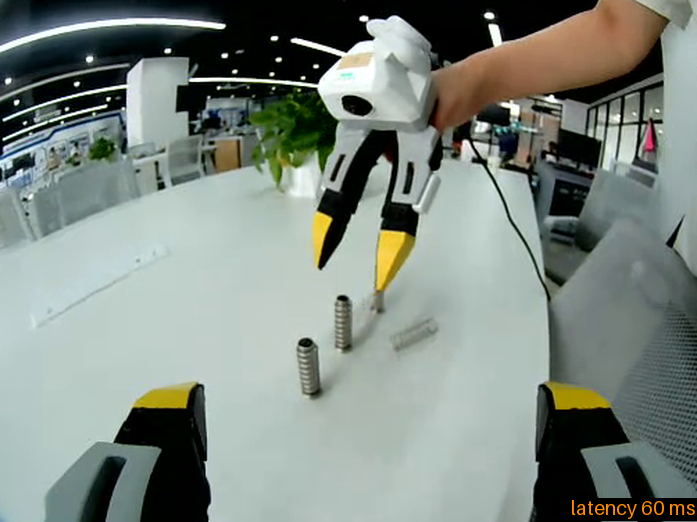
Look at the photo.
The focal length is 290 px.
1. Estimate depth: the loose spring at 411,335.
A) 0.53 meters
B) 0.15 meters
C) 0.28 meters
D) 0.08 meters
C)
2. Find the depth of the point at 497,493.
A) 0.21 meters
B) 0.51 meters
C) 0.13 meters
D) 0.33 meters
C)
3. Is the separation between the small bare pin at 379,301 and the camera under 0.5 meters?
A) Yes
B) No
A)
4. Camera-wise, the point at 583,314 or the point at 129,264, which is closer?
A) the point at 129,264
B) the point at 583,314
B)
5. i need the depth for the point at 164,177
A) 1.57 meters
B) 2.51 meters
B)
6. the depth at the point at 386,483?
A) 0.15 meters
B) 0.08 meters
A)
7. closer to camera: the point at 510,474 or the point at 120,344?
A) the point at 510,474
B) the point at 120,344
A)
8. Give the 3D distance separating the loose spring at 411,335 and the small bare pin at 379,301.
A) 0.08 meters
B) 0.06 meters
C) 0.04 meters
B)
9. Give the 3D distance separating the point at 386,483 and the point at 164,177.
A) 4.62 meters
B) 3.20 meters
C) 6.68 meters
B)
